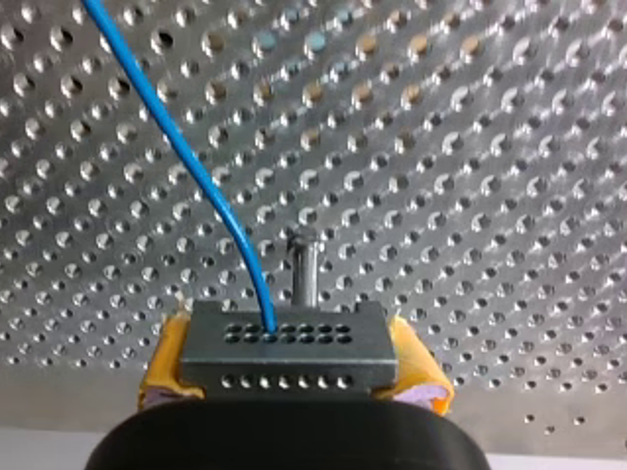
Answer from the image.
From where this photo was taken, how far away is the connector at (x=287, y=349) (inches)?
4.4 in
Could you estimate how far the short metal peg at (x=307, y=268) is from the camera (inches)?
10.9 in
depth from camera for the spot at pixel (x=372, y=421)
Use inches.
3.2 in
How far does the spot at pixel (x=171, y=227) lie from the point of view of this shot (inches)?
11.3 in
